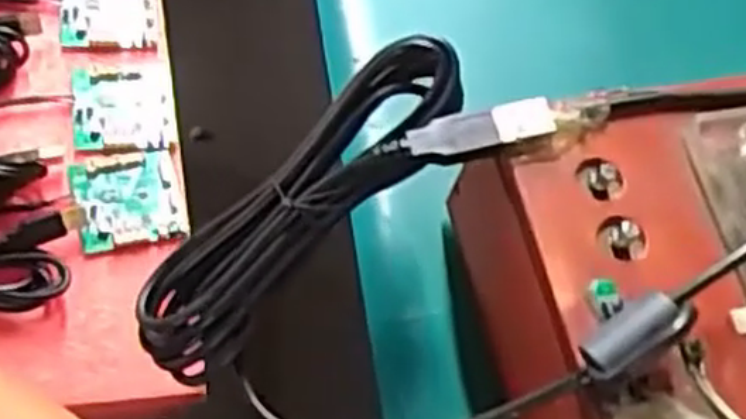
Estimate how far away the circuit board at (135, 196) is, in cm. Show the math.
Edges: (71, 196), (180, 176)
Real size ≈ 6.4 cm
Apparent size = sqrt((180 - 71)^2 + (196 - 176)^2) = 111 px
Focal length ≈ 1010 px
Depth = focal length * real size / apparent size = 1010 * 6.4 / 111 = 58.2 cm
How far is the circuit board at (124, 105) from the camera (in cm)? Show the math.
Edges: (71, 110), (174, 110)
Real size ≈ 6.2 cm
Apparent size = 174 - 71 = 103 px
Depth = focal length * real size / apparent size = 1010 * 6.2 / 103 = 60.8 cm
